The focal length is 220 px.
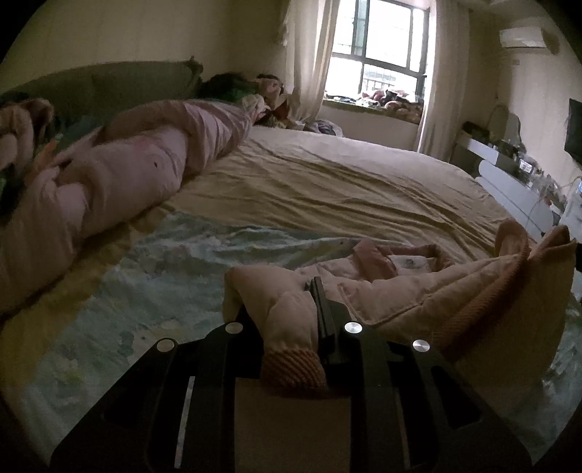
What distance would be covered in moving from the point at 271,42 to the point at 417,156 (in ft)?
6.69

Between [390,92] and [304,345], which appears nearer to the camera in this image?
[304,345]

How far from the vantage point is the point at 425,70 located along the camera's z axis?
6.849ft

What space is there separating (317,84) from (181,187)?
6.551 ft

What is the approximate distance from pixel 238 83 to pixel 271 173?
118.7cm

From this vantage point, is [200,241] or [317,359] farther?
[200,241]

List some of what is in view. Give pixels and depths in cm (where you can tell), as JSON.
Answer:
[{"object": "rolled pink quilt", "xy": [138, 164], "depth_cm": 43.0}, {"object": "darker knit hem band", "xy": [496, 289]}, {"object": "bed", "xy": [327, 182], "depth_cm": 72.9}, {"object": "ribbed cuff", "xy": [295, 368], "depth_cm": 6.4}, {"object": "jacket", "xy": [418, 291]}]

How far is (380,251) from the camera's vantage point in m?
0.42

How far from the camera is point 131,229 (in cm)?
44.8

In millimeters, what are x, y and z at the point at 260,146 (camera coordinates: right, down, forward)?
(-158, -421, 1050)

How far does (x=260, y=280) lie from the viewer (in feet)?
0.34

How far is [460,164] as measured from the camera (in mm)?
2049

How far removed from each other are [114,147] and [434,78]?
2.76 meters

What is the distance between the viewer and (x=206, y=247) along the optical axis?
425 millimetres

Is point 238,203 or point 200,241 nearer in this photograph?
point 200,241

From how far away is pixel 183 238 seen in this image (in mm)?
442

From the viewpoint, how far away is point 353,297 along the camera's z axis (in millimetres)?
149

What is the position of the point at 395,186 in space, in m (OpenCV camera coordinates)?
(0.373, -0.161, 0.735)
